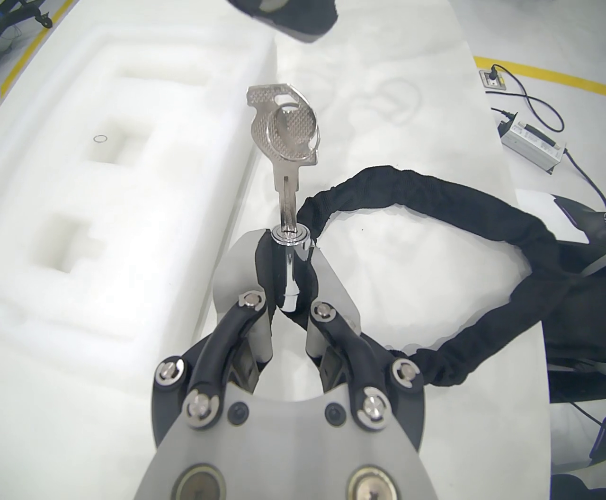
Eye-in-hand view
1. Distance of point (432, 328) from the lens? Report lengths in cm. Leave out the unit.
17.3
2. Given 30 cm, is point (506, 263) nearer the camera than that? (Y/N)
Y
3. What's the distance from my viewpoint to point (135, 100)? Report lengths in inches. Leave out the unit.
7.6
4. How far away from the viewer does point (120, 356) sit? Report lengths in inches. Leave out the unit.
5.0
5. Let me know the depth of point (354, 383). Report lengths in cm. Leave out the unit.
6.3
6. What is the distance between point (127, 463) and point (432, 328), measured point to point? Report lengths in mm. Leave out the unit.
242
